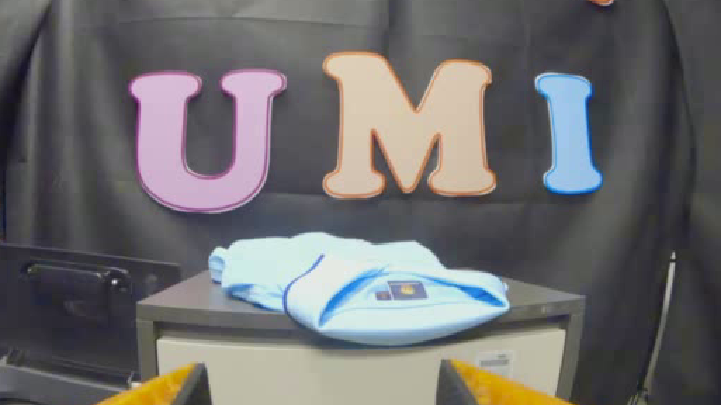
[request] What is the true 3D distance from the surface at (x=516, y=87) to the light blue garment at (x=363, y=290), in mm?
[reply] roughly 730 mm
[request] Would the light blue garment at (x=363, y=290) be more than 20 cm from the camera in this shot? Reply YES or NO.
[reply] YES
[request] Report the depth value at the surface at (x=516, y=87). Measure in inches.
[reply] Somewhere near 35.1 in.
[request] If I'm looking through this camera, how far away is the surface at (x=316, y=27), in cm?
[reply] The camera is 82.6 cm from the surface at (x=316, y=27).
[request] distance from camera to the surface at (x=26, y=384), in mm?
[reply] 497 mm from the camera.
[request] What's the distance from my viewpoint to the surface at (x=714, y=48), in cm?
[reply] Somewhere near 87.7 cm.
